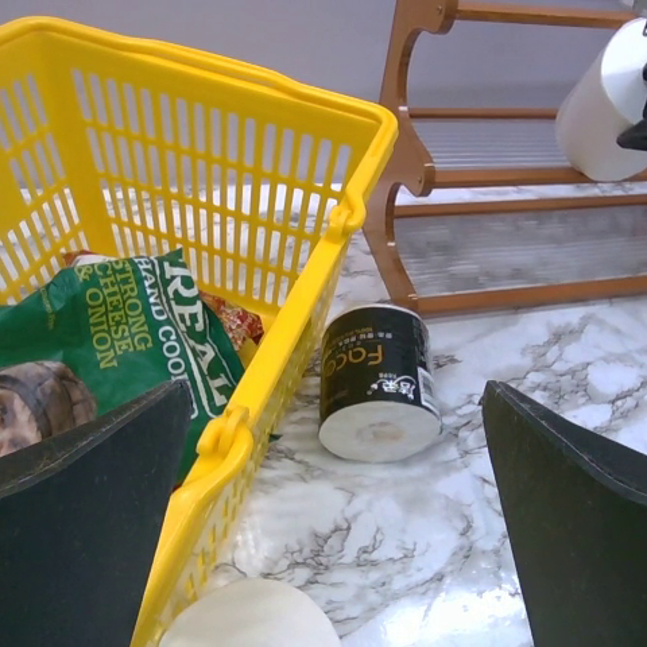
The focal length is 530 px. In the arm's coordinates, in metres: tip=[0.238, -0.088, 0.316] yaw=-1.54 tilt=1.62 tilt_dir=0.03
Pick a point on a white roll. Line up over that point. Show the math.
White roll: at (255, 612)
Spot straight below the gripper: (296, 606)
Gap right in the image: about -0.022 m
Gap up in the image: about -0.003 m
Image right, in the arm's axes = (cos(yaw), sin(yaw)) = (cos(-1.54), sin(-1.54)) = (0.031, -1.000)
Image up, in the arm's axes = (-sin(yaw), cos(yaw)) = (1.000, 0.031)
Move = gap right * image right + gap up * image up = -0.022 * (0.031, -1.000) + (-0.003) * (1.000, 0.031) = (-0.004, 0.022) m
Goal = tip + move = (0.238, -0.088) + (-0.004, 0.022) = (0.234, -0.066) m
Distance to move = sqrt((-0.004)^2 + 0.022^2) = 0.022 m
Lined up before the move (within 0.02 m)? 0.022 >= 0.02, so no
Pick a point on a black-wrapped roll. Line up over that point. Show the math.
Black-wrapped roll: at (378, 403)
Spot straight below the gripper: (296, 606)
Gap right in the image: about 0.051 m
Gap up in the image: about 0.143 m
Image right, in the arm's axes = (cos(yaw), sin(yaw)) = (cos(-1.54), sin(-1.54)) = (0.031, -1.000)
Image up, in the arm's axes = (-sin(yaw), cos(yaw)) = (1.000, 0.031)
Move = gap right * image right + gap up * image up = 0.051 * (0.031, -1.000) + 0.143 * (1.000, 0.031) = (0.145, -0.047) m
Goal = tip + move = (0.238, -0.088) + (0.145, -0.047) = (0.383, -0.135) m
Distance to move = sqrt(0.145^2 + (-0.047)^2) = 0.152 m
Lined up before the move (within 0.02 m)? 0.152 >= 0.02, so no
